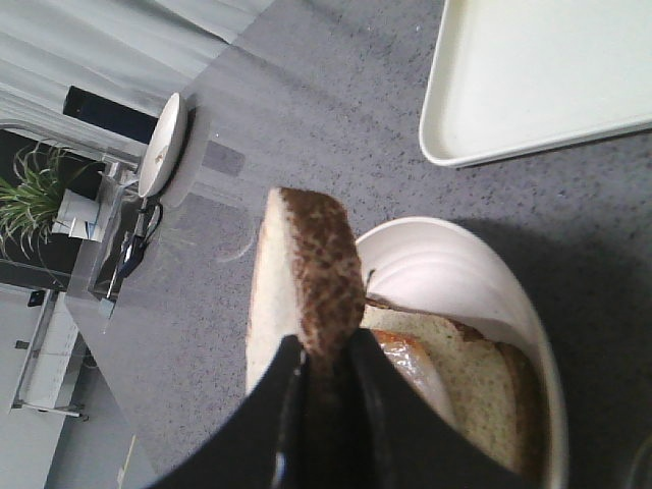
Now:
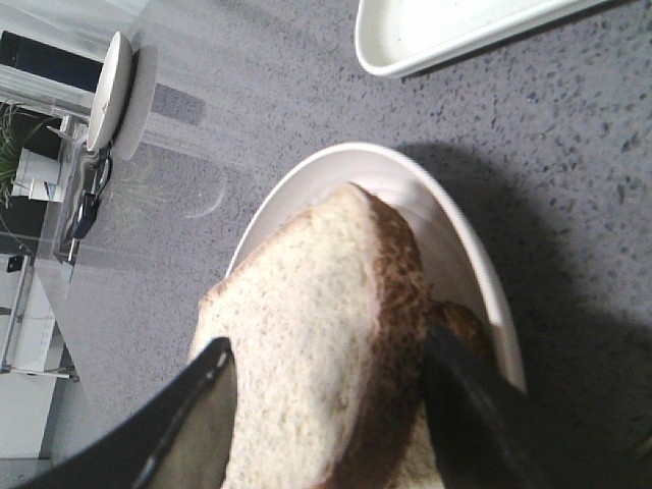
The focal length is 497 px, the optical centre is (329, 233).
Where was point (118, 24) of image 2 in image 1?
[173, 85]
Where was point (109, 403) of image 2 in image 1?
[158, 432]
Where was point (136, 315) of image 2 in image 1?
[189, 350]
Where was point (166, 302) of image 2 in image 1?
[224, 338]
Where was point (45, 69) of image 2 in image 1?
[104, 122]
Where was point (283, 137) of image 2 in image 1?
[347, 202]
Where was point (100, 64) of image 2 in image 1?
[153, 119]
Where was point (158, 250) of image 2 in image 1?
[215, 291]
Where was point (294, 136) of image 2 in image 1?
[358, 202]
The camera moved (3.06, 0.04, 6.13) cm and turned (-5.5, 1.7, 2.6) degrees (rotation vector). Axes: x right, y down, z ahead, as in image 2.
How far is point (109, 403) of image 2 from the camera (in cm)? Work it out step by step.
Same point in image 1: (158, 432)
Lens distortion: small
Without the rotation = (158, 432) rotated by (5.5, -1.7, -2.6) degrees = (155, 388)
Parallax in x = 155 - 109 = 46 px
Pixels from centre = 155 - 329 = -174 px
Depth = (focal length * move right - pixels from centre * move ahead) / parallax = (497 * 3.06 - (-174) * 6.13) / 46 = (1520.82 - (-1066.62)) / 46 = 2587.44 / 46 = 56.2 cm
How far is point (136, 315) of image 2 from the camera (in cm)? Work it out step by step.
Same point in image 1: (189, 350)
Lens distortion: small
Without the rotation = (189, 350) rotated by (5.5, -1.7, -2.6) degrees = (180, 308)
Parallax in x = 180 - 136 = 44 px
Pixels from centre = 180 - 329 = -149 px
Depth = (focal length * move right - pixels from centre * move ahead) / parallax = (497 * 3.06 - (-149) * 6.13) / 44 = (1520.82 - (-913.37)) / 44 = 2434.19 / 44 = 55.3 cm
